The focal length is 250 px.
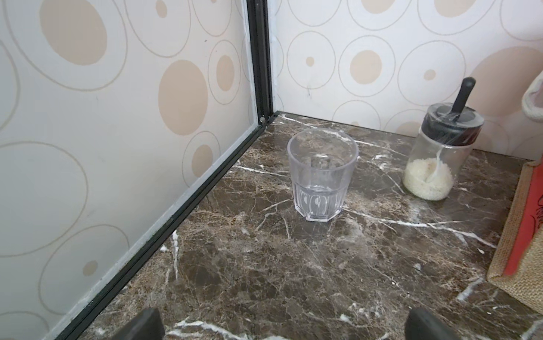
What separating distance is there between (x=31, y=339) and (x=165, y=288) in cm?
14.7

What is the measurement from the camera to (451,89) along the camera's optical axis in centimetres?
43.6

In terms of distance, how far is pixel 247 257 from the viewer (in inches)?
11.55

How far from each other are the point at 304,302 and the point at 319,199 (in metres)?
0.108

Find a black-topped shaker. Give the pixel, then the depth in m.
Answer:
[431, 158], 0.311 m

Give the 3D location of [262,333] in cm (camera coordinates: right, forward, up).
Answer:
(-0.8, 23.1, -14.4)

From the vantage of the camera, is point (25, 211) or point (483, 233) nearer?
point (25, 211)

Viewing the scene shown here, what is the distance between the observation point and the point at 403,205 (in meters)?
0.338

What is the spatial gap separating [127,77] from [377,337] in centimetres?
37.6

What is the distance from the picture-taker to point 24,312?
0.261 metres

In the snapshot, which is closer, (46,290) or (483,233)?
(46,290)

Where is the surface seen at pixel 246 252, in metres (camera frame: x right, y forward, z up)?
(-0.029, 0.298, -0.093)

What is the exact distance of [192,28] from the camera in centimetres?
38.6

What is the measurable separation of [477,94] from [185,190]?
20.93 inches

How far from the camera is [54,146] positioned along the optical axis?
0.258 meters

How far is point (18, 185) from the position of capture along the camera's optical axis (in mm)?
238

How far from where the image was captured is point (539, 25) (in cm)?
34.9

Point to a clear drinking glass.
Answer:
(320,178)
